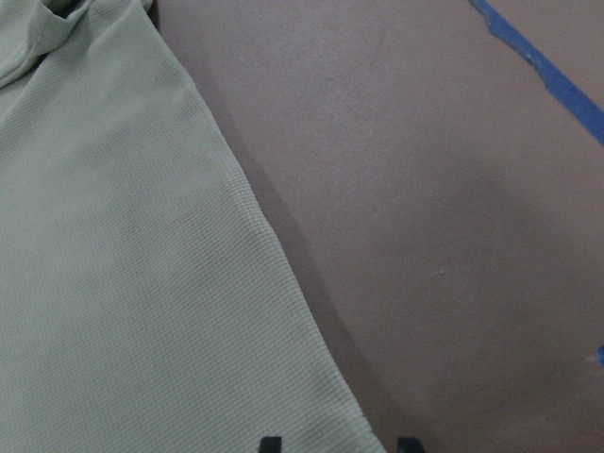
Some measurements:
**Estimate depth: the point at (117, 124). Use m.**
0.251 m.

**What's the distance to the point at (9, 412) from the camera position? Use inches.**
8.2 in.

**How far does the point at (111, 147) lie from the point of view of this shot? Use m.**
0.246 m.

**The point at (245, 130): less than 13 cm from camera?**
No.

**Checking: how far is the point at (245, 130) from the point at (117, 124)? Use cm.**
8.1 cm.

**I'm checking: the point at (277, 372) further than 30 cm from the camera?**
No.

